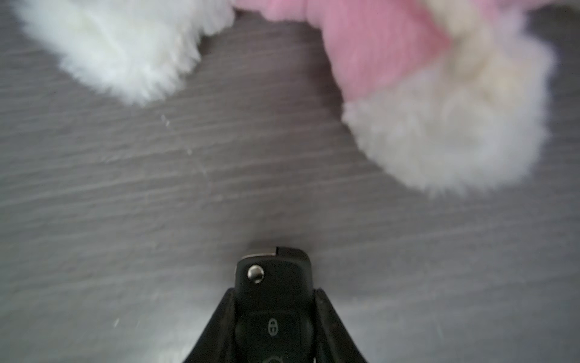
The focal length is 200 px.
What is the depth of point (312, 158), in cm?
10.4
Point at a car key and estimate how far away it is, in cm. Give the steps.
Position in the image: (275, 289)
Edge pixels: (236, 305), (313, 305)
Span in the image = 313 − 236 = 77 px
Real span ≈ 2.9 cm
Depth = focal length × real span / span in the image = 200 × 2.9 / 77 = 7.5 cm
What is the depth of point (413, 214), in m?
0.11
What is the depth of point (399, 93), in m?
0.06
